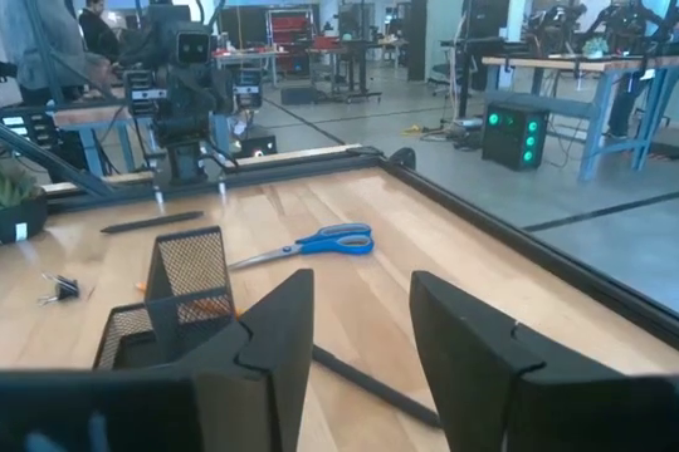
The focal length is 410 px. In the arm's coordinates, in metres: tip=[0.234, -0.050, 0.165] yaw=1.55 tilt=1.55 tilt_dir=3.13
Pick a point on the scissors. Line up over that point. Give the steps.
Scissors: pixel (345, 239)
Going straight down, the gripper lands: below the image
Offset right in the image ~ -0.003 m
Offset up in the image ~ 0.381 m
Image right, in the arm's axes = (cos(yaw), sin(yaw)) = (cos(1.55), sin(1.55)) = (0.021, 1.000)
Image up, in the arm's axes = (-sin(yaw), cos(yaw)) = (-1.000, 0.021)
Move = offset right * image right + offset up * image up = -0.003 * (0.021, 1.000) + 0.381 * (-1.000, 0.021) = (-0.381, 0.005) m
New position = tip + move = (0.234, -0.050) + (-0.381, 0.005) = (-0.147, -0.045) m
Length of the move = sqrt((-0.381)**2 + 0.005**2) = 0.381 m
Lined up before moving (within 0.02 m)? 0.381 >= 0.02, so no
